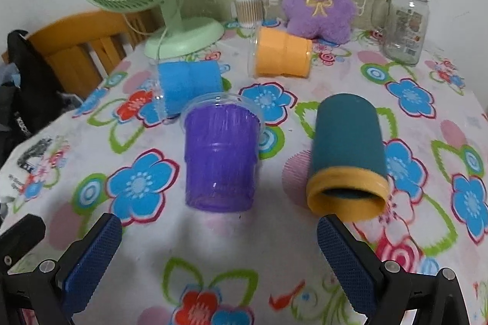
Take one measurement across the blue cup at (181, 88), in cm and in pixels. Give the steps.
True span: about 7.7 cm
Endpoints: (155, 92), (222, 82)
Apparent span = sqrt((222 - 155)^2 + (92 - 82)^2) = 68 px
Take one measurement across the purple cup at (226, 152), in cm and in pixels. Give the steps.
True span: about 5.8 cm
Endpoints: (185, 152), (258, 152)
Apparent span = 258 - 185 = 73 px
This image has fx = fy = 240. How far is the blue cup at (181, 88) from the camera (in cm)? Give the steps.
Depth = focal length * true span / apparent span = 240 * 7.7 / 68 = 27.2 cm
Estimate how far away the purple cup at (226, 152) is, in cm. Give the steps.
Depth = focal length * true span / apparent span = 240 * 5.8 / 73 = 19.1 cm
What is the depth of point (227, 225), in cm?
19.3
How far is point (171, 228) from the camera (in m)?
0.200
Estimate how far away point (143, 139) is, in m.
0.282
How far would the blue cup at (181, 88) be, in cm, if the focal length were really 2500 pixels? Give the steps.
Depth = focal length * true span / apparent span = 2500 * 7.7 / 68 = 283.1 cm
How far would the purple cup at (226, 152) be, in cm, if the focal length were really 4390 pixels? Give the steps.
Depth = focal length * true span / apparent span = 4390 * 5.8 / 73 = 348.8 cm
